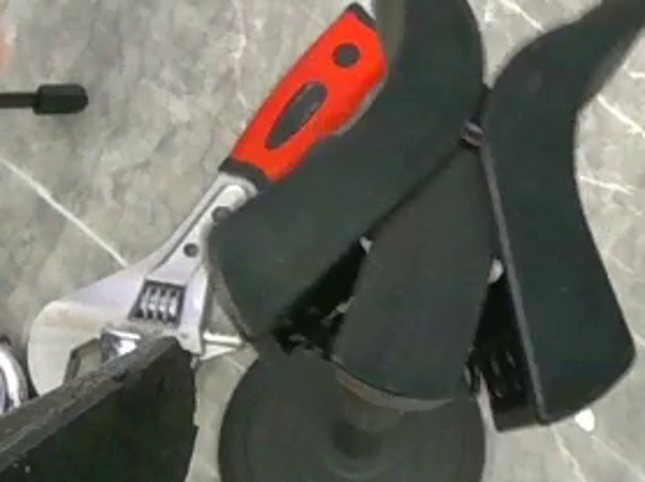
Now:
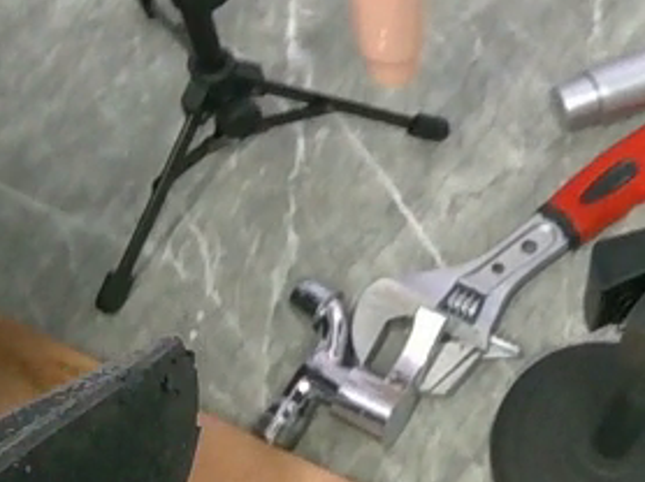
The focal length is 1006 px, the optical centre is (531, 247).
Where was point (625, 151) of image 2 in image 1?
[306, 72]
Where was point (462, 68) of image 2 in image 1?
[84, 12]
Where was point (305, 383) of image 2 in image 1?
out of view
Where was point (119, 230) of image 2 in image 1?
out of view
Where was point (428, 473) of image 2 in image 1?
out of view
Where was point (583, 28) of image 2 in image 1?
out of view
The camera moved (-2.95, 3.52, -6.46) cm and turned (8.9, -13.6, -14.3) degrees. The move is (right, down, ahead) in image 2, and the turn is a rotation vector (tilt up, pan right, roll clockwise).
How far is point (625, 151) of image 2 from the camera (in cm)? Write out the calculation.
Match in image 1: (306, 72)
Lens distortion: small
With the camera's turn undone = (306, 72) rotated by (-8.9, 13.6, 14.3) degrees = (577, 212)
Parallax in y = 212 - 151 = 61 px
Pixels from centre = 212 - 247 = -35 px
Depth = (focal length * move down - pixels from centre * move ahead) / parallax = (1006 * 3.52 - (-35) * (-6.46)) / 61 = (3541.12 - 226.1) / 61 = 3315.02 / 61 = 54.3 cm
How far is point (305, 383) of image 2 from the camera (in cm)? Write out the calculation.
Match in image 1: out of view, so can't triangulate
Estimated depth ≈ 46.9 cm
